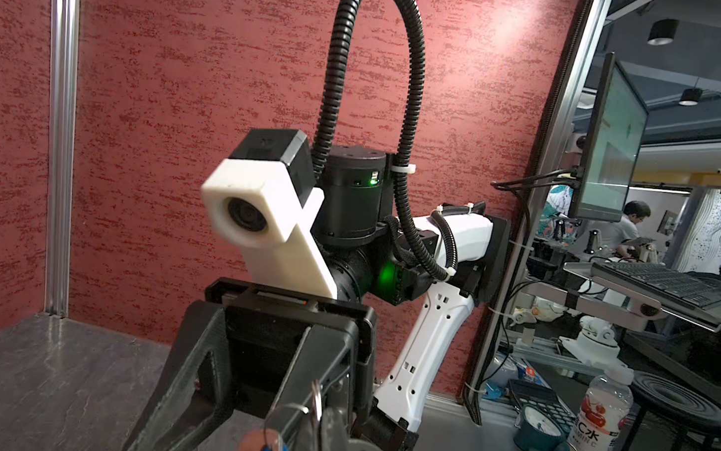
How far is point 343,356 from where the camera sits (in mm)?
152

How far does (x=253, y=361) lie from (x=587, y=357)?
4.311ft

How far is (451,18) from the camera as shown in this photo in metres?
0.694

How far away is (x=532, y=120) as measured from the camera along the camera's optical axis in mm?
732

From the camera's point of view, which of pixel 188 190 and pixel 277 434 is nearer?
pixel 277 434

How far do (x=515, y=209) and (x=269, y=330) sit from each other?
0.701 metres

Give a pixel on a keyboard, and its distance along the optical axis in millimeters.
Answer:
(672, 287), 541 millimeters

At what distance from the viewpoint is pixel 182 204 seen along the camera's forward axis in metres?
0.728

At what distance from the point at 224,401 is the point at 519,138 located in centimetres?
73.2

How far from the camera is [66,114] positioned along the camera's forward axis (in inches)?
26.33

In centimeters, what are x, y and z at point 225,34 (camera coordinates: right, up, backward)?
(-28.3, 36.8, -67.7)

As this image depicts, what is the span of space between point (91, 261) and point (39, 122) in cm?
30.6

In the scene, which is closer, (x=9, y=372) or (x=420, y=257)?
(x=420, y=257)

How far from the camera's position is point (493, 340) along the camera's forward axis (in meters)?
0.771

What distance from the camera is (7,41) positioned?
54.5 centimetres

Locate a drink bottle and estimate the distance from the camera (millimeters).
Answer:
[600,422], 683 millimeters

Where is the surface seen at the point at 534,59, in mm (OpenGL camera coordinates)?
(331, 300, -713)

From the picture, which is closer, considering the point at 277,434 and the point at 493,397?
the point at 277,434

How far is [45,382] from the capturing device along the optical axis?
1.691 ft
